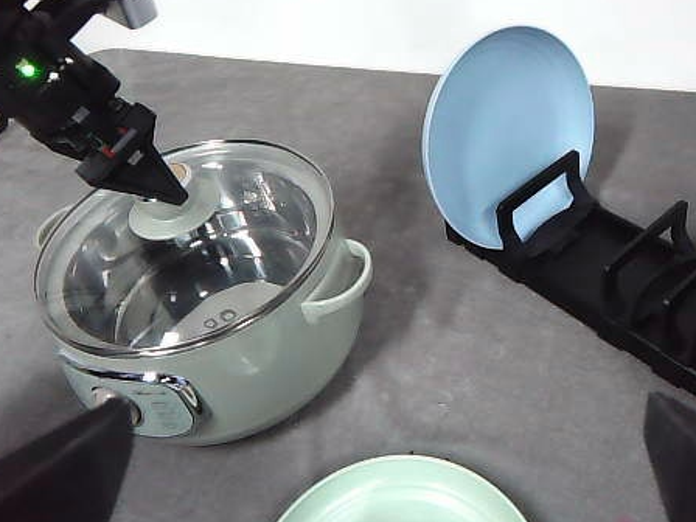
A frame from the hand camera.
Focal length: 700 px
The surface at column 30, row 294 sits 0.766 meters from the camera.
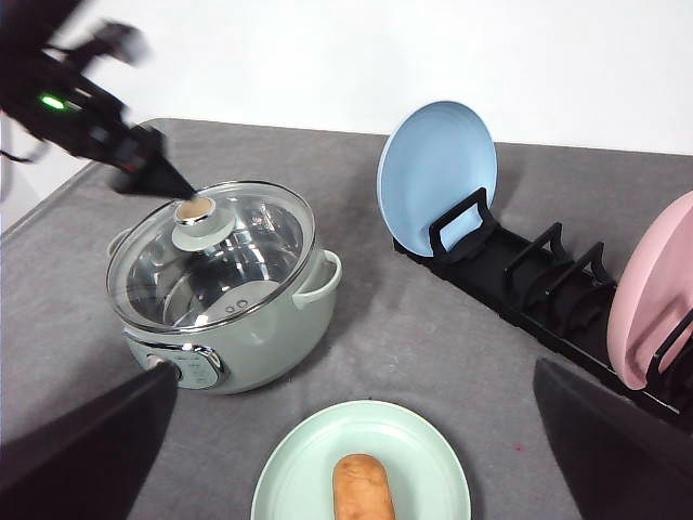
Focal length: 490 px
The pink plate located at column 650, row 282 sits 0.404 meters from the camera.
